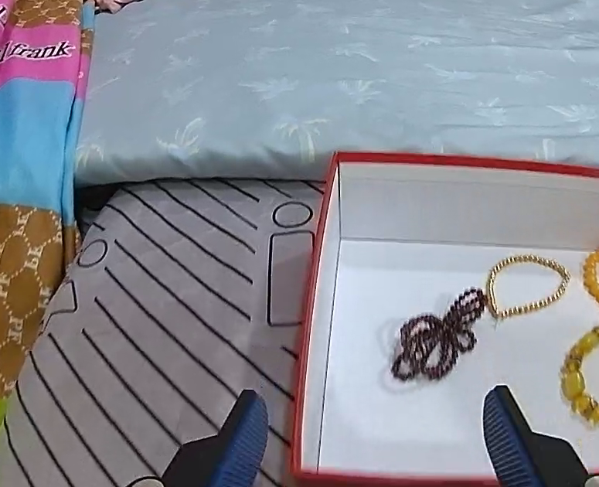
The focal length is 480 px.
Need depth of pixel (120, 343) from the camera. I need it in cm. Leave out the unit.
25.1
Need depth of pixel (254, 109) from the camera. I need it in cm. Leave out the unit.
36.4
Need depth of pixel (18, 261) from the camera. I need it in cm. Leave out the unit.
30.9
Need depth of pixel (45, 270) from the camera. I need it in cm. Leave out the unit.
31.4
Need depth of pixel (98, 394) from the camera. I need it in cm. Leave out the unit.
22.6
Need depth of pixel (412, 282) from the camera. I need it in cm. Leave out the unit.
27.1
